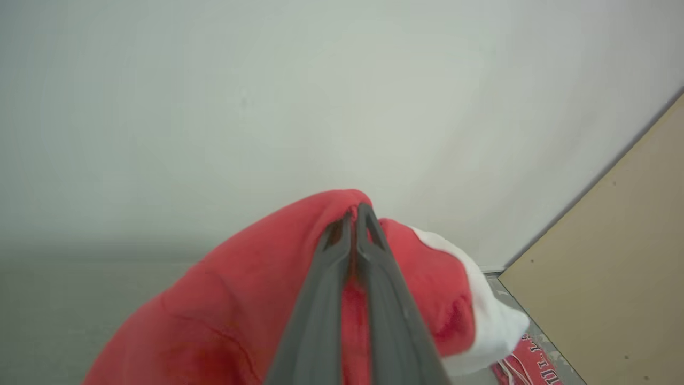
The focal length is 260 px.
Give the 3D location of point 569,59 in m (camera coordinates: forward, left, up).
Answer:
(0.656, -0.595, 0.377)

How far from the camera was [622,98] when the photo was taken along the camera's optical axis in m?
0.882

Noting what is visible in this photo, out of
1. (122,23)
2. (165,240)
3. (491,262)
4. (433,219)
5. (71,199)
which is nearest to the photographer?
(122,23)

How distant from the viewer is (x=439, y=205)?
813mm

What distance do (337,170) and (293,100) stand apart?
186mm

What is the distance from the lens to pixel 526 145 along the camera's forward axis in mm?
810

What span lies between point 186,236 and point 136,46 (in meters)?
0.345

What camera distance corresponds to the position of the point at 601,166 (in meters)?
0.982

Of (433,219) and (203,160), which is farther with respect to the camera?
(433,219)

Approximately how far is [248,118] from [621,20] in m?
1.007

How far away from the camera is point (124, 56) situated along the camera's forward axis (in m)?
0.337

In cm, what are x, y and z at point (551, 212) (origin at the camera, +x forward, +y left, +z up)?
(102.3, -83.8, -4.2)

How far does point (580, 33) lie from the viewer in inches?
24.26

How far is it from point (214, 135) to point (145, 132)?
0.330 ft

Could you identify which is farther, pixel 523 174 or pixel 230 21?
pixel 523 174

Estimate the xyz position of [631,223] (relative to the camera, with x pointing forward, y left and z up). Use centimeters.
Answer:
(76.9, -90.4, -6.7)

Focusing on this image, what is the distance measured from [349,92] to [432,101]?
8.23 inches

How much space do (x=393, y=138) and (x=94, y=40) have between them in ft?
1.730

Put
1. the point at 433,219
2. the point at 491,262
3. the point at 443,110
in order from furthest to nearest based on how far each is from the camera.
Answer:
the point at 491,262
the point at 433,219
the point at 443,110

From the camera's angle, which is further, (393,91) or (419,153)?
(419,153)

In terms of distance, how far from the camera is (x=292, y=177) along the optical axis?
55.1 cm

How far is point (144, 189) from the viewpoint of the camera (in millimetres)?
442

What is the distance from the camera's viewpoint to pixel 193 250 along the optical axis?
1.815 feet
